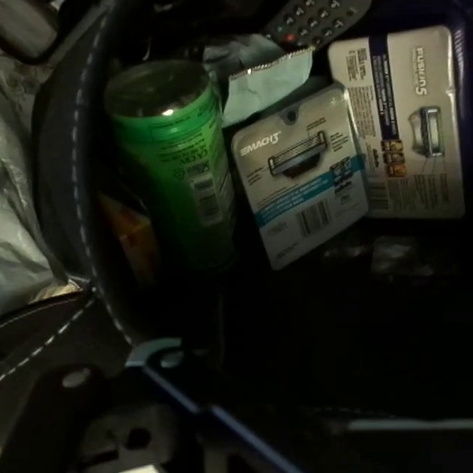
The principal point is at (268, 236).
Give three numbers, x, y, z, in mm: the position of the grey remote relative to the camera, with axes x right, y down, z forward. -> (34, -150, 355)
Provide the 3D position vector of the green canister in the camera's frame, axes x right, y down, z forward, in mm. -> (-57, -38, 338)
